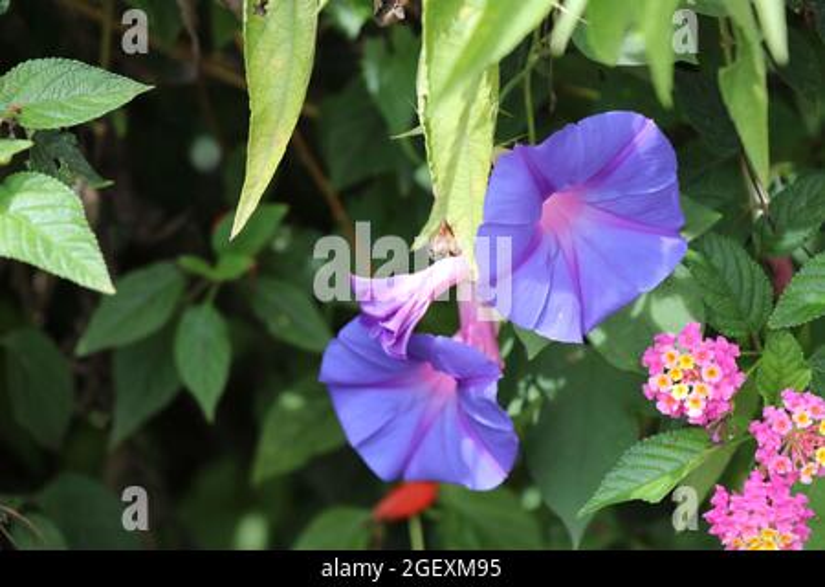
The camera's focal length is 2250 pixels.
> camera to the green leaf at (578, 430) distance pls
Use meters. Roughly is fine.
~0.77 m
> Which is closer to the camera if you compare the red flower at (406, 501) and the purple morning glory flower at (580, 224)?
The purple morning glory flower
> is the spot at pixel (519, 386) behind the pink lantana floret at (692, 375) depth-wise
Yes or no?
Yes
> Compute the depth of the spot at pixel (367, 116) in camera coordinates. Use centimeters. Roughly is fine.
~90 cm
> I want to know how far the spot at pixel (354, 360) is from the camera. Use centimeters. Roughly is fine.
~72 cm
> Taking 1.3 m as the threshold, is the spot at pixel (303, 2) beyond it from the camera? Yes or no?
No
